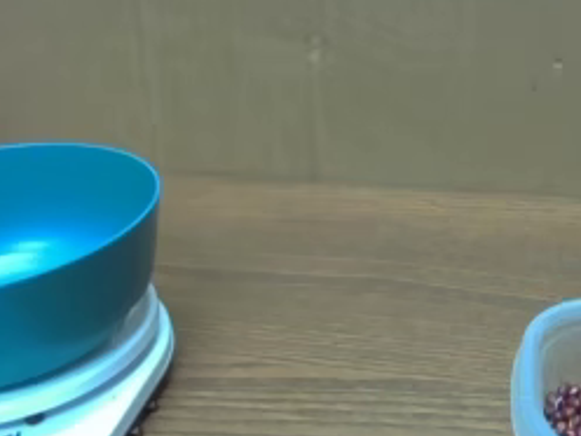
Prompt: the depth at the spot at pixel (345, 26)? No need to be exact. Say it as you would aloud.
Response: Fifty-nine centimetres

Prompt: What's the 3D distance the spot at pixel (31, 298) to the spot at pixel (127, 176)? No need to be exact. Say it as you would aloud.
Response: Twelve centimetres

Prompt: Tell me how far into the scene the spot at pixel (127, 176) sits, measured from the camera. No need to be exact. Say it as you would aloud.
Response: Forty-three centimetres

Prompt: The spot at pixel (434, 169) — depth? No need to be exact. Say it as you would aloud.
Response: Sixty-two centimetres

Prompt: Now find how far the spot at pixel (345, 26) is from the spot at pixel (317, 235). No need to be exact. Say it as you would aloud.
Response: Seventeen centimetres

